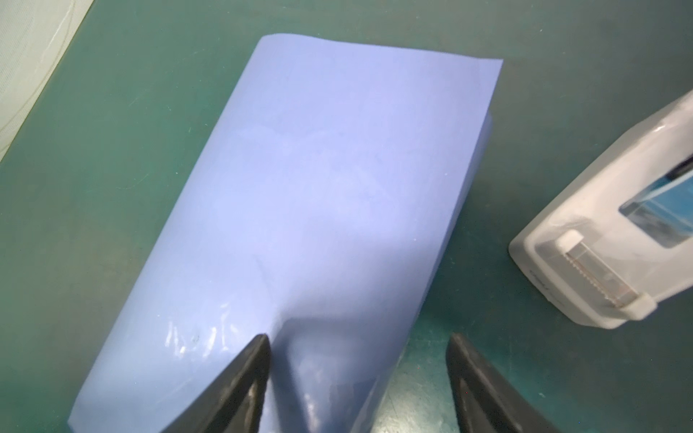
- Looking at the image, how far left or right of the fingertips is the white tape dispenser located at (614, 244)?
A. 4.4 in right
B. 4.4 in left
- A
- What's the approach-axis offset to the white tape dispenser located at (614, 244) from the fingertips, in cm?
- 2.2 cm
